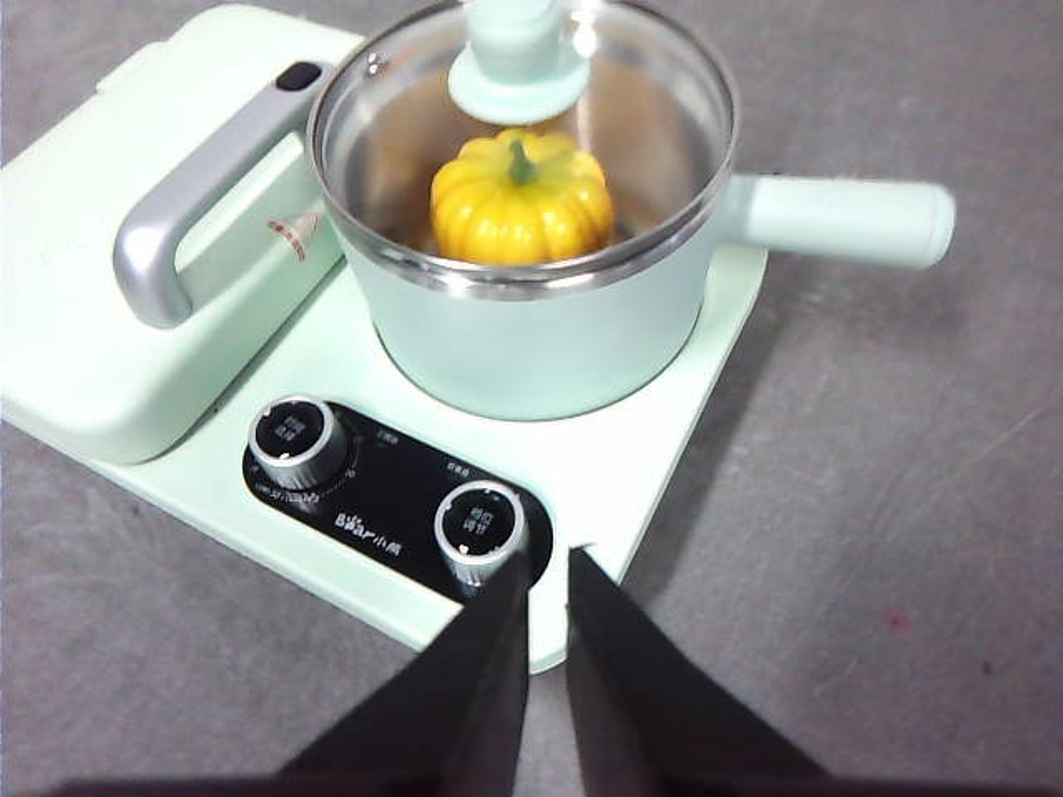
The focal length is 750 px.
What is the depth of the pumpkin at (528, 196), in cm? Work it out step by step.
Actual size ≈ 7.7 cm
Edges: (431, 196), (610, 196)
Size in the image = 610 - 431 = 179 px
Distance from the camera = focal length * actual size / size in the image = 750 * 7.7 / 179 = 32.3 cm
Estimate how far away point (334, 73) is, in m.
0.285
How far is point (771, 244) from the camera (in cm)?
29.4
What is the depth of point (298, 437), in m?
0.290
